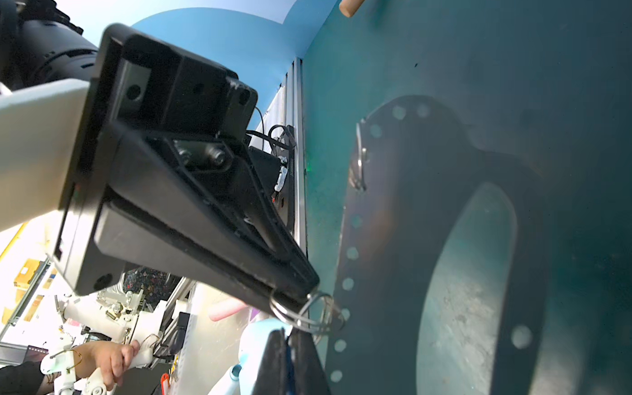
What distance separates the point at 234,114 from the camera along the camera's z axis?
0.133 meters

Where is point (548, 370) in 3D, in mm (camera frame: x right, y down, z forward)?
(92, 64, 139)

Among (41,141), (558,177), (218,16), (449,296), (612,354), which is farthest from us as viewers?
(218,16)

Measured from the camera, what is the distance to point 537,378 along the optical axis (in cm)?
14.2

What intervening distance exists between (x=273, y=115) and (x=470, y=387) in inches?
23.23

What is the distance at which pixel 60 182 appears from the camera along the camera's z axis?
0.337ft

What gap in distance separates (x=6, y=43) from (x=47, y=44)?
1.5 cm

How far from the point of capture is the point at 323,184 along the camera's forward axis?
36.0 centimetres

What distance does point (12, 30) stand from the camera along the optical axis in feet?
0.368

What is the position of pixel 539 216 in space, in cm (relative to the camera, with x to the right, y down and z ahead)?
(10.5, 0.7, 15.7)

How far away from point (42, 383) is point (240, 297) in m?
1.122

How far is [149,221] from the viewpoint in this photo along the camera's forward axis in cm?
9.5

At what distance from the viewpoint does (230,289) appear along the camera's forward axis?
95 mm

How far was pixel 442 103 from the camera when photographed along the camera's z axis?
23.2 centimetres

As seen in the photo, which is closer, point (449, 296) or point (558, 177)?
point (558, 177)

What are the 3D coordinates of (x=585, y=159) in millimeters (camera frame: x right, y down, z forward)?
(119, -17, 147)

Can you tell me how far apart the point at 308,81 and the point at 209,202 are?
484mm

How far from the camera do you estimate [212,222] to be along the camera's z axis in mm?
91

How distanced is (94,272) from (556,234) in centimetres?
19.3

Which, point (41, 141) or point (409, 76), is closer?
point (41, 141)

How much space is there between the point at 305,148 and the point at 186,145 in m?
0.343

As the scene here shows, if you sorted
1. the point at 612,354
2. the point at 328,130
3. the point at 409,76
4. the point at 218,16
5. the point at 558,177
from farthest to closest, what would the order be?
the point at 218,16 > the point at 328,130 > the point at 409,76 > the point at 558,177 > the point at 612,354
